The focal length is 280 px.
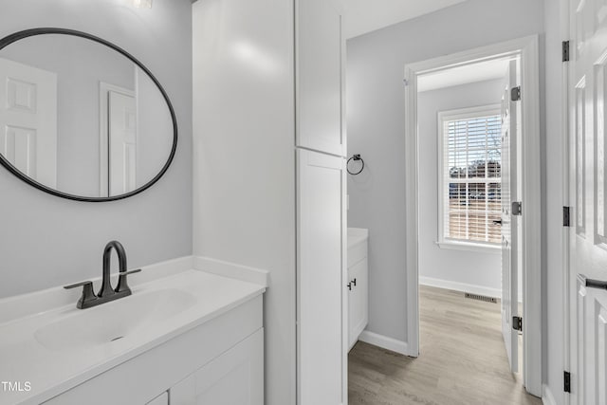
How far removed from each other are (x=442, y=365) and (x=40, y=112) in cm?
269

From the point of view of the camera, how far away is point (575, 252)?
1.18m

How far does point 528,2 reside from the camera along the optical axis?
5.73 feet

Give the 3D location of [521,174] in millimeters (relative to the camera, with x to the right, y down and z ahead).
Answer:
(1437, -182, 1816)

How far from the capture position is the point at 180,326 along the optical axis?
2.80 feet

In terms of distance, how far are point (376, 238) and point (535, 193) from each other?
1088 millimetres

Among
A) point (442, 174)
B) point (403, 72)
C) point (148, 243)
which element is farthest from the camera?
point (442, 174)

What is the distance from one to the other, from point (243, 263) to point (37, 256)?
0.74 meters

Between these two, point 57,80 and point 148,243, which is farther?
point 148,243

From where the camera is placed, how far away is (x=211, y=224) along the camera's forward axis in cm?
142

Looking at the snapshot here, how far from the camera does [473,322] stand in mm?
2658

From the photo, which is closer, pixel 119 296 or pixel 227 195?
pixel 119 296

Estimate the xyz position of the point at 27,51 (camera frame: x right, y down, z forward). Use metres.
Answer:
(-0.97, -0.53, 0.97)

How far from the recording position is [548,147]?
1.66 m

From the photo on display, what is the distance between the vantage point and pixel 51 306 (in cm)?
100

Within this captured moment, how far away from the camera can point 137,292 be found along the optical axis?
117 centimetres

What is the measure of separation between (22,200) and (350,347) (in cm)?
203

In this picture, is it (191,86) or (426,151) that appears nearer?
(191,86)

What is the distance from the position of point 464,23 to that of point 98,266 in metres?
2.66

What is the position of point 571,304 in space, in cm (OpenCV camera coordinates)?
(118, 45, 122)

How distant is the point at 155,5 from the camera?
136 centimetres

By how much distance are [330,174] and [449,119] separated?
308 centimetres

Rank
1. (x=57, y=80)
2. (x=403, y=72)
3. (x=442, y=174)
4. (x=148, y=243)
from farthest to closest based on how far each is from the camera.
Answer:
(x=442, y=174)
(x=403, y=72)
(x=148, y=243)
(x=57, y=80)
